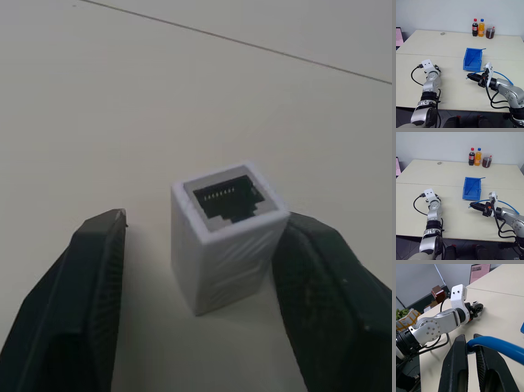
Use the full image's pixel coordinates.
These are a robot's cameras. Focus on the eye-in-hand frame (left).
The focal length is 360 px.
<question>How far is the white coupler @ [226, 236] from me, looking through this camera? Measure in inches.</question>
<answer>~2.9 in</answer>
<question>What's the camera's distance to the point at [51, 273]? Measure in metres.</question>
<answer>~0.071 m</answer>
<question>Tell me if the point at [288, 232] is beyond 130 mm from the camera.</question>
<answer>No</answer>
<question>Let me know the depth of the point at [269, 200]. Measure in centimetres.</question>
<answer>~7.9 cm</answer>
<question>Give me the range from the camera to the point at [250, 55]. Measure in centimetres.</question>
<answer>~16.8 cm</answer>
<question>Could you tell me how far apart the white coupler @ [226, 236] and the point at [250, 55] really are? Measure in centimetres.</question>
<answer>~12.1 cm</answer>
